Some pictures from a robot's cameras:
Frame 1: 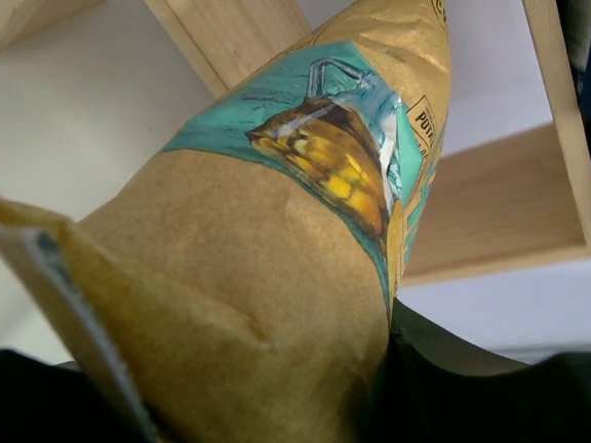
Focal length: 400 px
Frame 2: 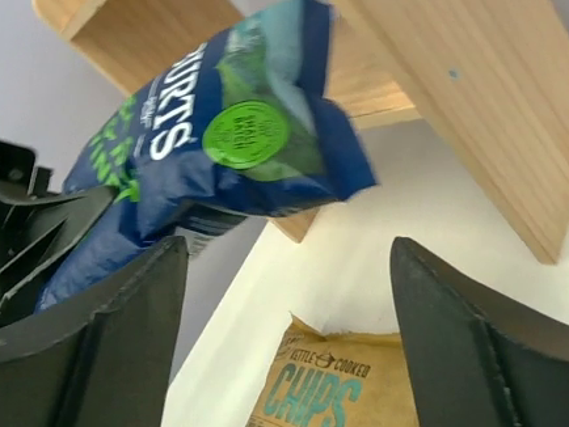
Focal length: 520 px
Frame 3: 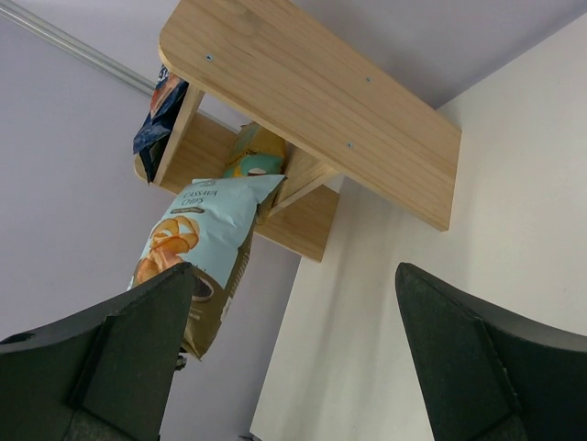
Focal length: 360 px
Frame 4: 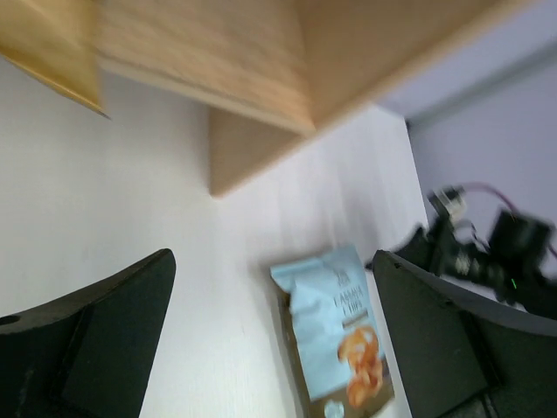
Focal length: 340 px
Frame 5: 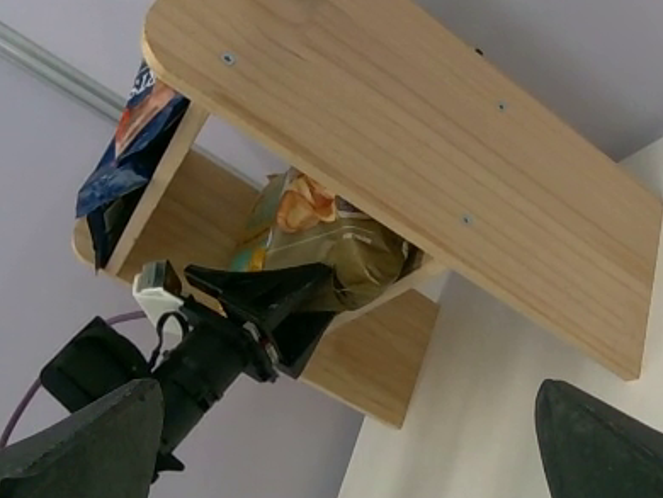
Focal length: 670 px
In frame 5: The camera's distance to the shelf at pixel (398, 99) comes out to 21 in.
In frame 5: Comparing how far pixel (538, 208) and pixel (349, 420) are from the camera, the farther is pixel (349, 420).
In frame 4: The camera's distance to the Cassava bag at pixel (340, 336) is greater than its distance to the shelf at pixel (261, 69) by 6 in.
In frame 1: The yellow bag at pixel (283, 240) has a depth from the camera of 3 in.
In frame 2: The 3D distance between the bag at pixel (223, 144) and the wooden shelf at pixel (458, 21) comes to 11 in.
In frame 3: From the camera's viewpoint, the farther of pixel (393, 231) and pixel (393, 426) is pixel (393, 231).
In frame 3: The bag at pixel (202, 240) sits 17 in from the camera.
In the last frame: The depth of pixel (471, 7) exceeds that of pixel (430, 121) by 6 in.
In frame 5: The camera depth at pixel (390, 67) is 21 in.
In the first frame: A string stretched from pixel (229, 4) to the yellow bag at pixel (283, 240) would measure 13 in.
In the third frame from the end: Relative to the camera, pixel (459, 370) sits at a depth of 4 in.
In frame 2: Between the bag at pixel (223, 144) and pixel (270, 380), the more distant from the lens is pixel (270, 380).
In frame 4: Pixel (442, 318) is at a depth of 3 in.
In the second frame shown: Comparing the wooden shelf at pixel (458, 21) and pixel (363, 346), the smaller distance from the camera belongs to the wooden shelf at pixel (458, 21).
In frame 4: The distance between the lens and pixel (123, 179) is 16 in.
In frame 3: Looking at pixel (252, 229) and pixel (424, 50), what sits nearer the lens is pixel (252, 229).
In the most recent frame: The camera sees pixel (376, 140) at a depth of 20 in.
